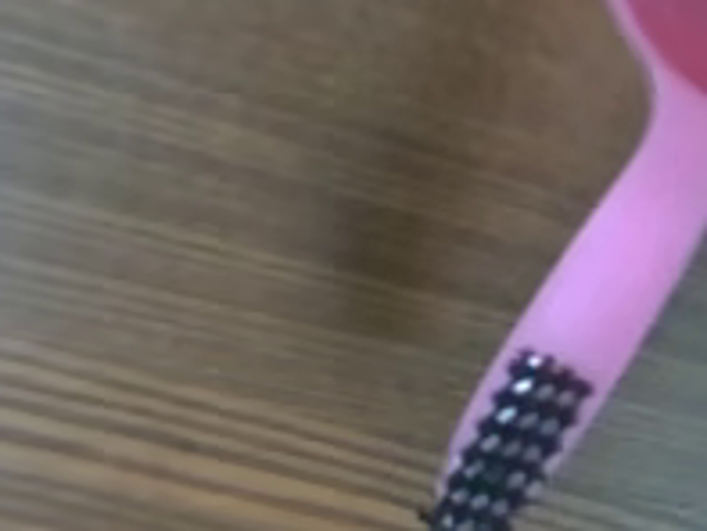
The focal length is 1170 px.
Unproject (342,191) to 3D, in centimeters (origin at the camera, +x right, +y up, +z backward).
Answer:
(-0.1, 1.3, -21.1)

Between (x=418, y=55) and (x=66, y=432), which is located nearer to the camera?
(x=418, y=55)

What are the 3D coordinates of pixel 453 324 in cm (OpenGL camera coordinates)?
(2.0, -1.1, -22.5)

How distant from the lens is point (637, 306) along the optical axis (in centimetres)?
18.3

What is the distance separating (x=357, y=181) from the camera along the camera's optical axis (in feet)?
0.687

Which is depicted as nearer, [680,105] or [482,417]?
[680,105]

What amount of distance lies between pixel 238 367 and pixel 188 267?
0.023m

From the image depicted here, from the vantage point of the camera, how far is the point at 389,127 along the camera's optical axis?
0.204 m

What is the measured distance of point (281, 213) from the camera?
0.697ft

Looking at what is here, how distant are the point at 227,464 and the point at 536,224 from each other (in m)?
0.079

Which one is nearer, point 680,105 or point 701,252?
point 680,105

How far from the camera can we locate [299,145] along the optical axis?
206 mm

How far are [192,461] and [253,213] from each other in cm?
5.7

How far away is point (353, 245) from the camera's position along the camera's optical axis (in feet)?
0.708

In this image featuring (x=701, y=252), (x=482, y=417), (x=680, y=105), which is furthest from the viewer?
(x=701, y=252)

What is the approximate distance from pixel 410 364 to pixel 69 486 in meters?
0.071

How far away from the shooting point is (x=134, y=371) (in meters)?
0.228

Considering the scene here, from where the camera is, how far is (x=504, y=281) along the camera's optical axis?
0.724 feet

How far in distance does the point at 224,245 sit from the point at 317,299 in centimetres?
2.0

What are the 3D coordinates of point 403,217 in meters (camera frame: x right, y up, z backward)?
(0.010, 0.009, -0.213)

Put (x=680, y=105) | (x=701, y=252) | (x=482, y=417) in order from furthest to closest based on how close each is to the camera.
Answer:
(x=701, y=252) → (x=482, y=417) → (x=680, y=105)

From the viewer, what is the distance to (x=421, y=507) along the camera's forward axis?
247mm

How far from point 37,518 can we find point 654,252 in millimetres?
137
